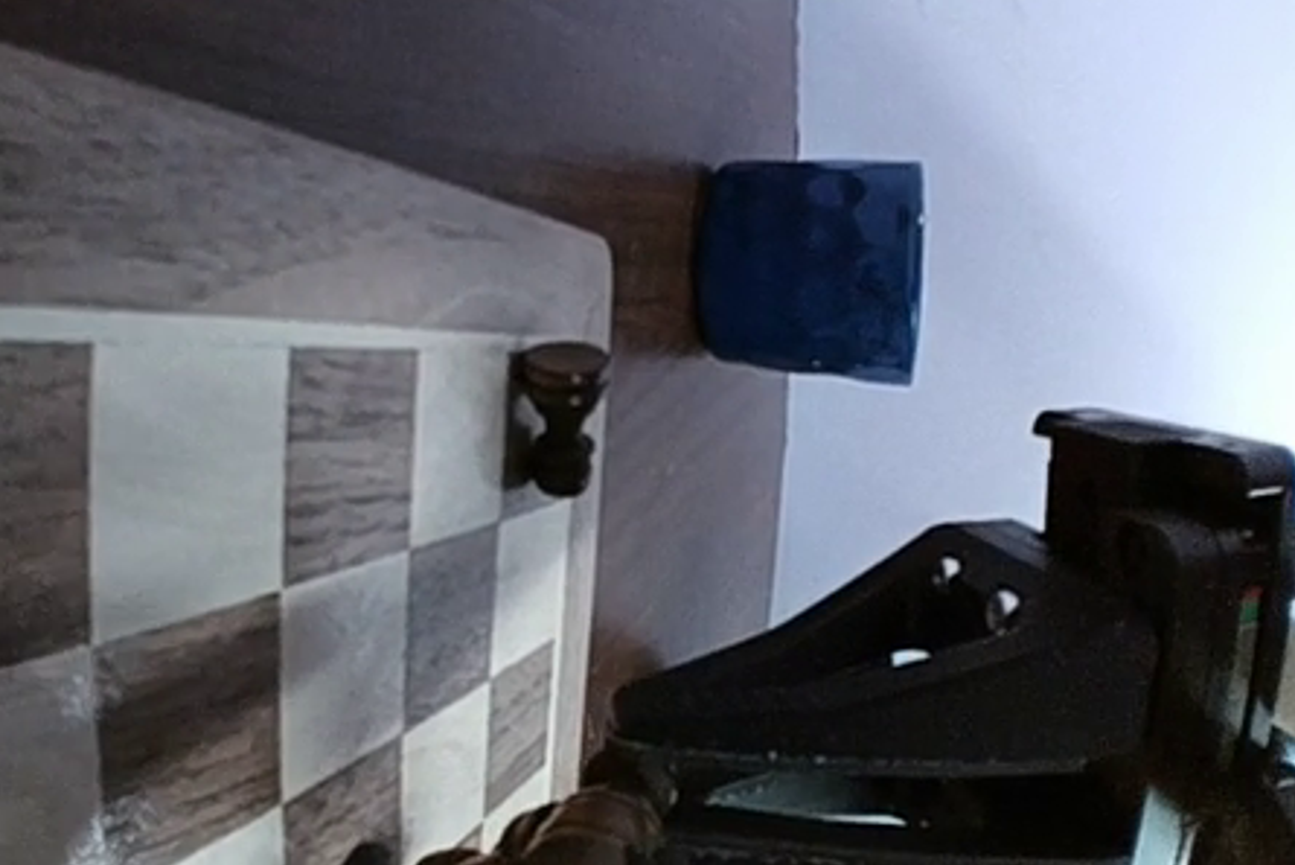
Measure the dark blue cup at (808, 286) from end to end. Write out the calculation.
Physical size: about 7.9 cm
Edges: (806, 372), (812, 165)
Apparent size = sqrt((812 - 806)^2 + (372 - 165)^2) = 207 px
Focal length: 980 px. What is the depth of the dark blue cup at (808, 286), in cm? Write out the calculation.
Distance from the camera = focal length * physical size / apparent size = 980 * 7.9 / 207 = 37.4 cm
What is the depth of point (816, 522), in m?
0.66
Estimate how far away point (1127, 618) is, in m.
0.11
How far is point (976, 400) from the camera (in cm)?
60.3
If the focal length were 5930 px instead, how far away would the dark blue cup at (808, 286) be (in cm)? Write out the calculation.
Distance from the camera = focal length * physical size / apparent size = 5930 * 7.9 / 207 = 226.3 cm
